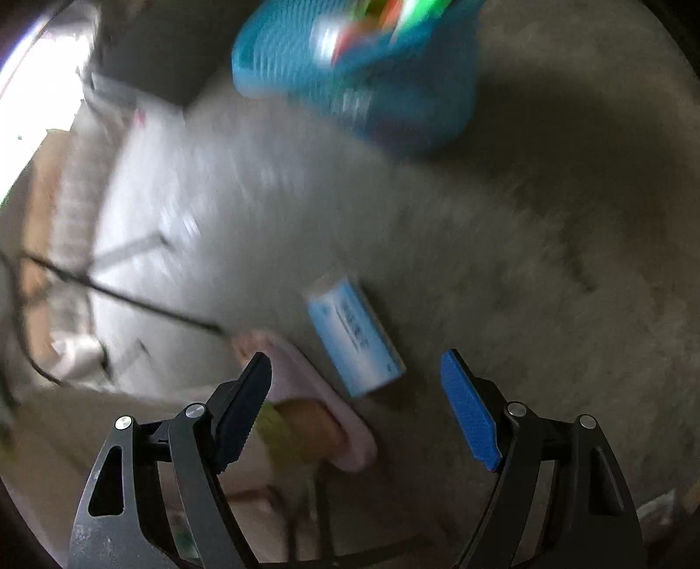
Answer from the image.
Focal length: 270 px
Q1. Camera distance of the spot at (x=549, y=142)? I need it in centimeters. Roughly is fine. Leave out the unit.
A1. 23

Q2. Can the camera see the pink slipper right now? Yes or no?
A2. yes

